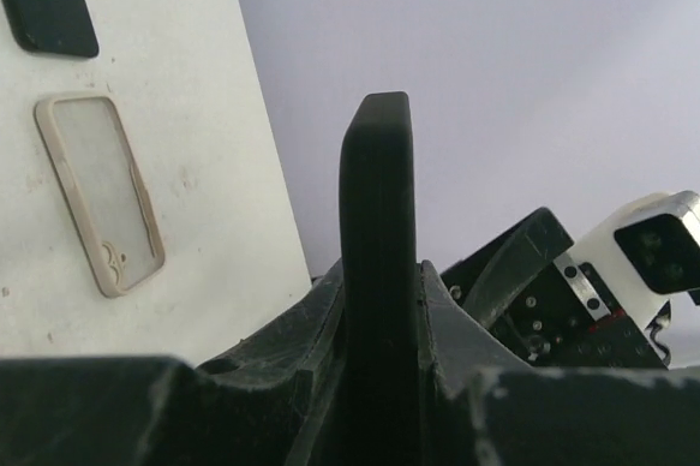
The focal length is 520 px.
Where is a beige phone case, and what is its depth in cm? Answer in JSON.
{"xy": [75, 115], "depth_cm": 38.3}
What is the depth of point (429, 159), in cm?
80.1
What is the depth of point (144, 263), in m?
0.43
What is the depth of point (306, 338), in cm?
8.7
